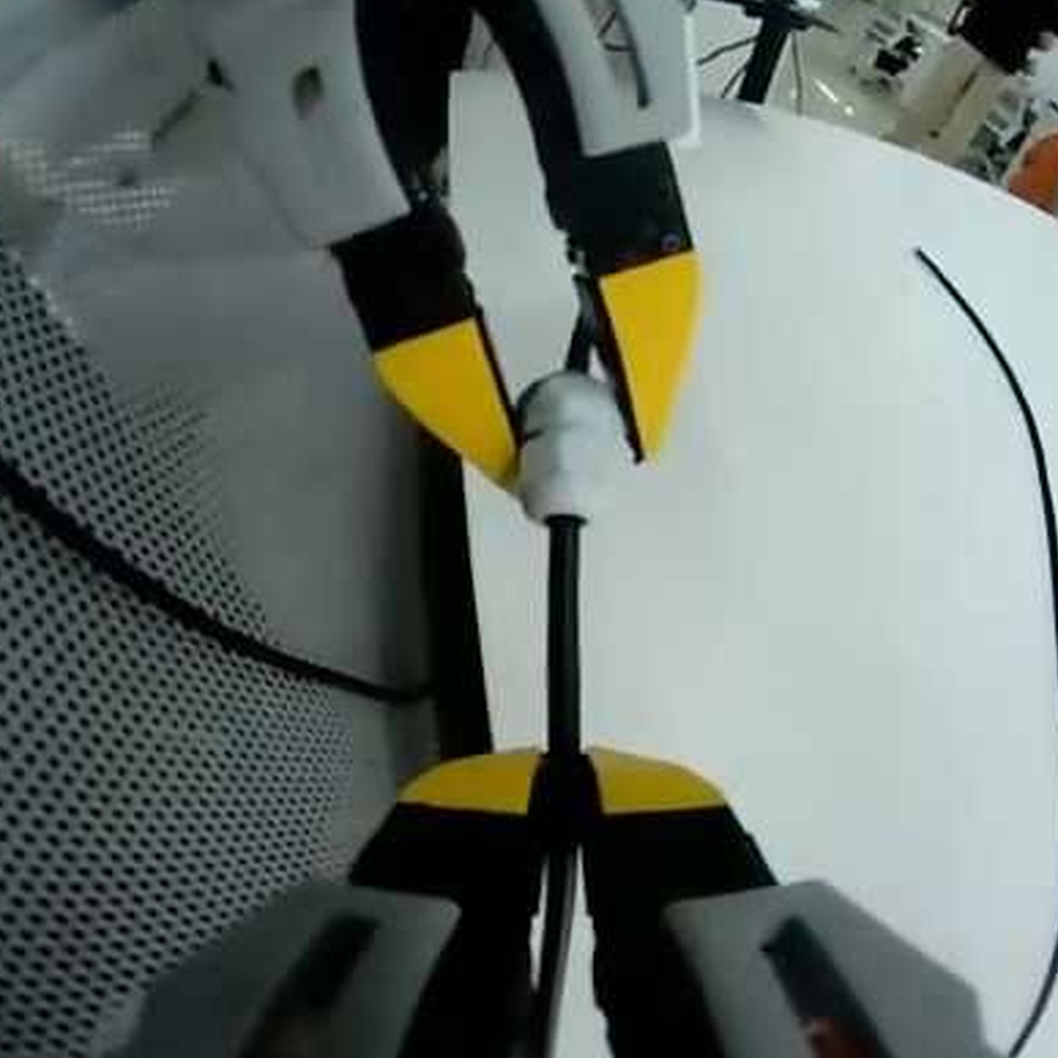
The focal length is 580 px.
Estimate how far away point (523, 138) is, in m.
0.372
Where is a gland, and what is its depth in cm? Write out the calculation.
Pixel: (567, 441)
Opposite edges: (520, 446), (627, 446)
Span in pixels = 627 − 520 = 107 px
Real span ≈ 2.2 cm
Depth = focal length × real span / span in pixels = 580 × 2.2 / 107 = 11.9 cm
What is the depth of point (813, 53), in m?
3.547
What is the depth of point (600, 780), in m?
0.094
